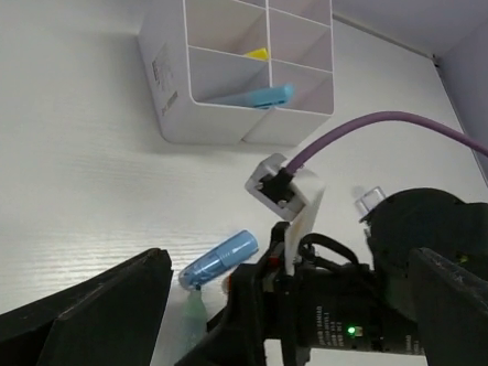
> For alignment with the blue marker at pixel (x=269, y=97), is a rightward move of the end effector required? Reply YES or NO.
NO
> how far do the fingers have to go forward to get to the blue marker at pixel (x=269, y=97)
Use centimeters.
27.6 centimeters
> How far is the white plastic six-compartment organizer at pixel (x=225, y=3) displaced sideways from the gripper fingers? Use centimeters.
7.1 centimeters to the left
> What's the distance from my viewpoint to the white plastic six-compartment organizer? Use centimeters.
42.1 centimeters
